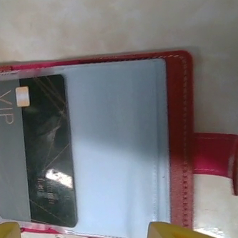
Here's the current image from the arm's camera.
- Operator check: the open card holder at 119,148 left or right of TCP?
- right
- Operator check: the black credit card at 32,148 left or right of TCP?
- left
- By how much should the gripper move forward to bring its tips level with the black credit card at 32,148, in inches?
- 3.2 inches
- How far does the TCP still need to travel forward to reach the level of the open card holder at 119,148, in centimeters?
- 6.8 centimeters
